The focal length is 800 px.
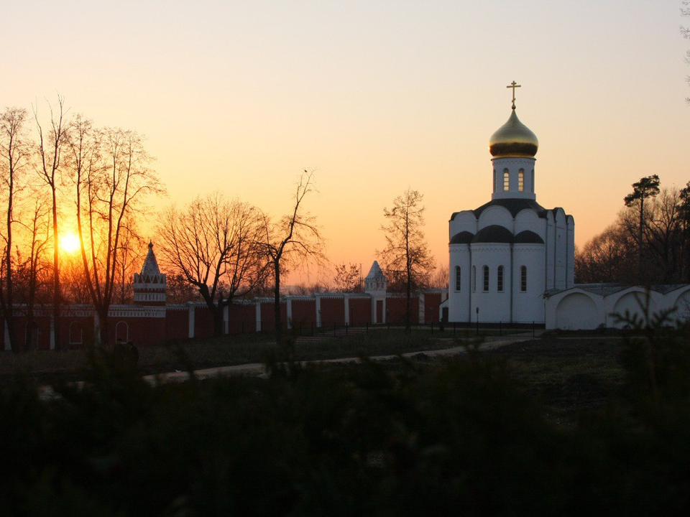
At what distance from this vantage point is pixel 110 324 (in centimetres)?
3466

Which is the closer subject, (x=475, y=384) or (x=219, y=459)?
(x=219, y=459)

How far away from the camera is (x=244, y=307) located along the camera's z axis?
4203cm

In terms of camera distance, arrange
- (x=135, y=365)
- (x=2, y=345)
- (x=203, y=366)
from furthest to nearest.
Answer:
(x=2, y=345) > (x=203, y=366) > (x=135, y=365)

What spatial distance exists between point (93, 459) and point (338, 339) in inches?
1088

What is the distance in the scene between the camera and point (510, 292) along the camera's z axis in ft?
139

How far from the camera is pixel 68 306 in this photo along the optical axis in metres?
35.0

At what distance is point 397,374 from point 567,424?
589cm

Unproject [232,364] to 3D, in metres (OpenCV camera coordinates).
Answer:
(-3.00, 2.82, 21.23)

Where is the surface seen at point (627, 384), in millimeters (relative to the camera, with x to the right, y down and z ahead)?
(1965, 876, 5539)

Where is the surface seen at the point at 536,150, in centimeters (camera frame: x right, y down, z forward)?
(1059, -598, 4409)

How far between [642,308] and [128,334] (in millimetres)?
32016

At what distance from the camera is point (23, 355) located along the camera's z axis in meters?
23.6

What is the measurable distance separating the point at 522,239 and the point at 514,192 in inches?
135

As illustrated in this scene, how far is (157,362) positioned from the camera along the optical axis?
5031 millimetres

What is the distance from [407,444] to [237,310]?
38344mm

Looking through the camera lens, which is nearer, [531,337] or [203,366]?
[203,366]

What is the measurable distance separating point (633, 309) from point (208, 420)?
36.8 metres

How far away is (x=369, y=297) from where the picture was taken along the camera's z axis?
168 feet

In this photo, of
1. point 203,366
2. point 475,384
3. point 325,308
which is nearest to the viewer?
point 475,384

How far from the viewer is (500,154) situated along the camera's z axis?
44.2m

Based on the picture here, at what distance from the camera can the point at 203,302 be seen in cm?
4222

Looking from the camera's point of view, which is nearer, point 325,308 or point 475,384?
point 475,384
